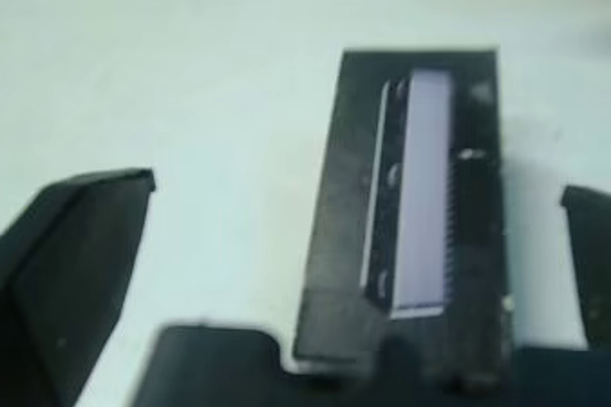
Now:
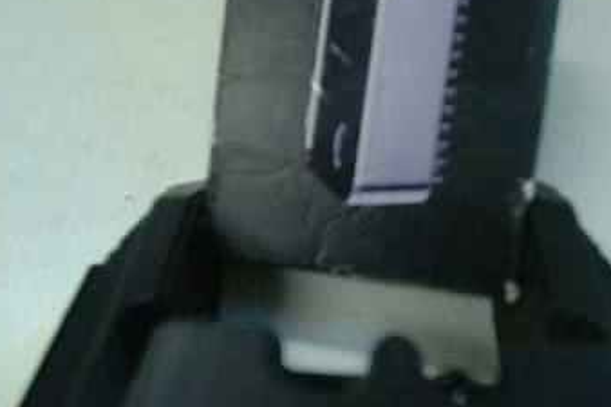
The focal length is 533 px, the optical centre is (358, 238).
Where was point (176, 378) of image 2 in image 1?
on the gripper
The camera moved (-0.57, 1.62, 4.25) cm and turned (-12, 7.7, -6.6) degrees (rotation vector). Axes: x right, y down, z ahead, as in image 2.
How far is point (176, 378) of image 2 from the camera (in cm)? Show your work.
In image 1: it moves with the camera, so can't triangulate
Depth by eye ≈ 5.3 cm
